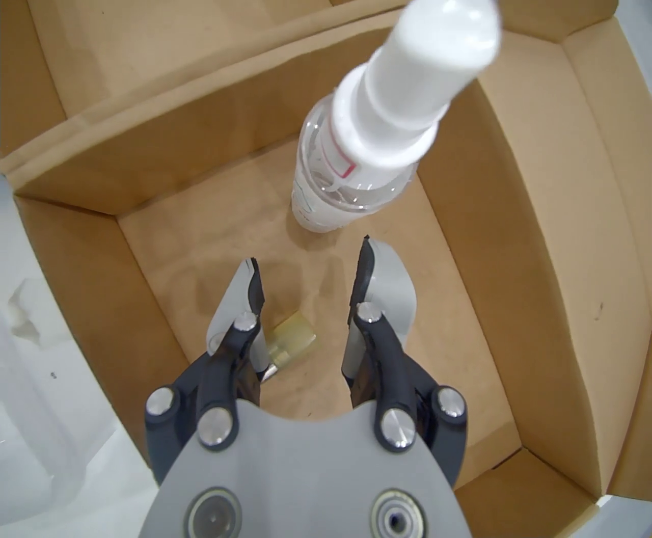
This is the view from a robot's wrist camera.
Query: Is the spot at (327, 39) more distant from the camera than 200 mm? True or false?
Result: false
Query: The spot at (569, 304) from the spot at (504, 472), distance, in millimeters? Number only.
Result: 167
Query: In this picture, how far from the camera is the spot at (266, 178), in millimeters? Number only.
Result: 166
